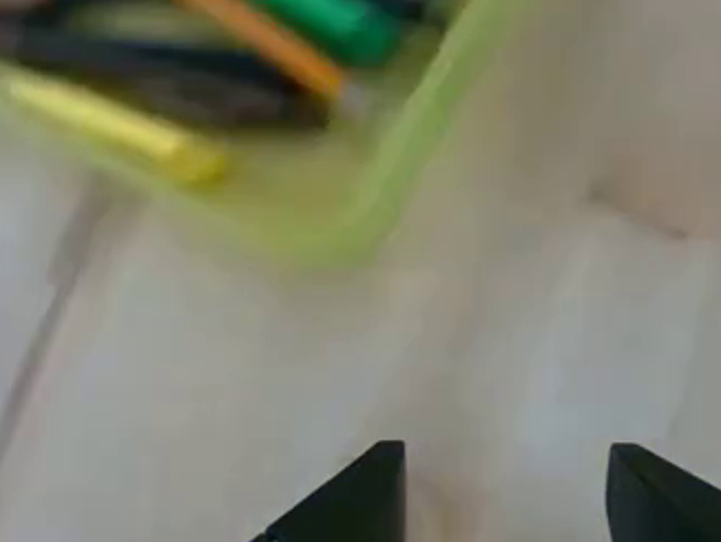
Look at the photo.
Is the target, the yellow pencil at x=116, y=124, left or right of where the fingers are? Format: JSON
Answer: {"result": "left"}
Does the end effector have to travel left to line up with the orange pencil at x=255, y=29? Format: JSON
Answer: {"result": true}
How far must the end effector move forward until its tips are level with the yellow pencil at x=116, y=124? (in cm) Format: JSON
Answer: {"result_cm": 13.8}
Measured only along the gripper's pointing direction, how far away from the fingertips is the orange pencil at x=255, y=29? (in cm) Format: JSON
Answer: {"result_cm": 14.5}
